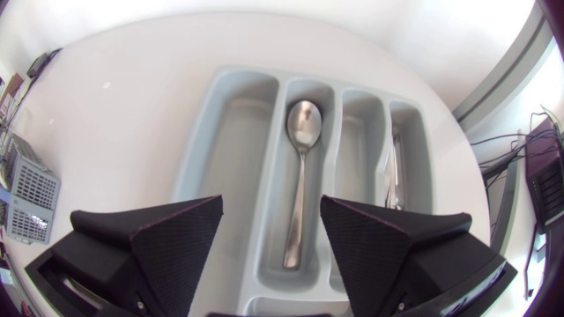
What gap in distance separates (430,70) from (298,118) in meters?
0.533

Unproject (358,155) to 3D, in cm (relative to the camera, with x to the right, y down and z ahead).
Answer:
(11.0, 0.9, 24.6)

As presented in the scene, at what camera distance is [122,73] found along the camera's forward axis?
31.6 cm

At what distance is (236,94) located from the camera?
0.861ft

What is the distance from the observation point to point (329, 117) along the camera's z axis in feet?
0.742

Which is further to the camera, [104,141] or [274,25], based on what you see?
[274,25]

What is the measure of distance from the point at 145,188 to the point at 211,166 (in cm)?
9.7

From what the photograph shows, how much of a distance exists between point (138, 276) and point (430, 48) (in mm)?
665

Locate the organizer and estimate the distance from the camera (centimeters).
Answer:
(236, 114), 27.0 centimeters

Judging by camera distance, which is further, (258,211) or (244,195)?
(244,195)

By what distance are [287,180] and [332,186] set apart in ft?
0.177

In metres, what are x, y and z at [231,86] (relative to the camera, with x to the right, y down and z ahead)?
(-0.055, -0.080, 0.248)

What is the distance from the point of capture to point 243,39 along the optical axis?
1.153ft

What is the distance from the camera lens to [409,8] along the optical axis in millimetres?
305

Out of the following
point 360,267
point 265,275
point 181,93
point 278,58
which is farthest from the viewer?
point 278,58

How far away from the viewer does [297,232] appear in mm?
203

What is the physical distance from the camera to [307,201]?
21.7 centimetres

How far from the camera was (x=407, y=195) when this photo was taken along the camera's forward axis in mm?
207
